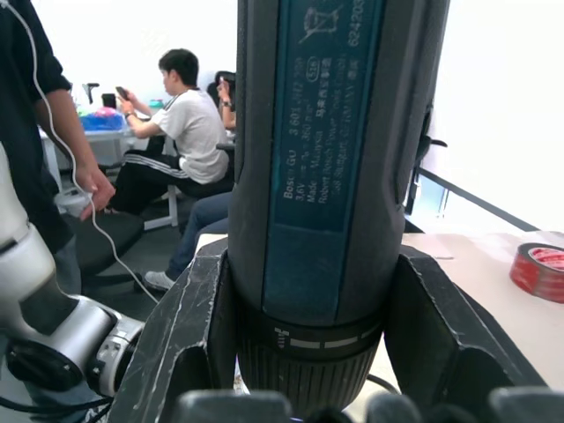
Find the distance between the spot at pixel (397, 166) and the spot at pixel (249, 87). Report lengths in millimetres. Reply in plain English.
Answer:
29 mm or so.
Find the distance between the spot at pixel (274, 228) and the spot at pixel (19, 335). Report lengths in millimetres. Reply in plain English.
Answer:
329 mm or so.
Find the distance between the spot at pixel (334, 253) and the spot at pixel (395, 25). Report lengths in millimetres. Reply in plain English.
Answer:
38 mm or so.
